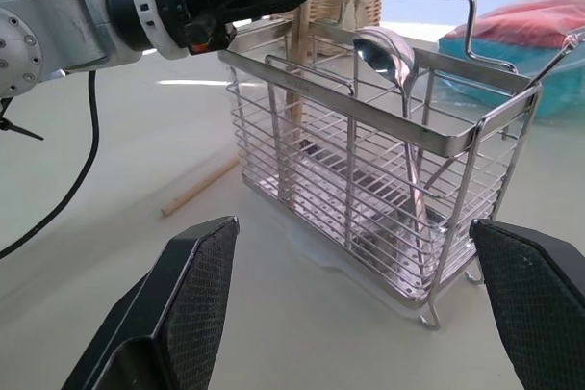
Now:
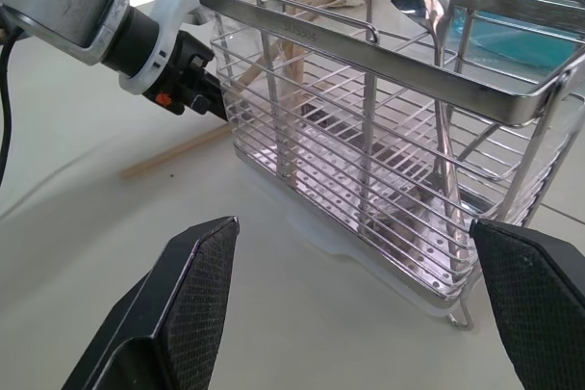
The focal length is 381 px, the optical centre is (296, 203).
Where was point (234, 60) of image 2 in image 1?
[244, 103]
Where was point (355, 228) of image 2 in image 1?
[342, 243]
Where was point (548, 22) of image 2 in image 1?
[488, 81]
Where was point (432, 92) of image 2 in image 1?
[393, 133]
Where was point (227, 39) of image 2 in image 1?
[240, 86]
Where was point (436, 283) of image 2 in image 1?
[409, 289]
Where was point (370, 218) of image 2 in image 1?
[356, 234]
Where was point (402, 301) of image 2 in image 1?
[382, 306]
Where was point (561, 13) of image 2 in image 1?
[496, 74]
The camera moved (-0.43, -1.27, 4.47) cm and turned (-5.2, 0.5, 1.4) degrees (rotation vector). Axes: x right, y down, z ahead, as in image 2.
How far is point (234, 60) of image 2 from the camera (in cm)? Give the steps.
Same point in image 1: (244, 103)
Lens distortion: small
Without the rotation = (244, 103) rotated by (5.2, -0.5, -1.4) degrees = (236, 66)
Shift in y = 66 - 60 = 6 px, too small to triangulate
Estimated depth: about 25.4 cm
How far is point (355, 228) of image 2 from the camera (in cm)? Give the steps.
Same point in image 1: (342, 243)
Lens distortion: small
Without the rotation = (342, 243) rotated by (5.2, -0.5, -1.4) degrees = (339, 207)
Shift in y = 207 - 228 = -21 px
Pixels from centre = 207 - 203 = 4 px
Depth = (focal length * move down - pixels from centre * move ahead) / shift = (381 * (-1.27) - 4 * 4.47) / (-21) = (-483.87 - 17.88) / (-21) = -501.75 / (-21) = 23.9 cm
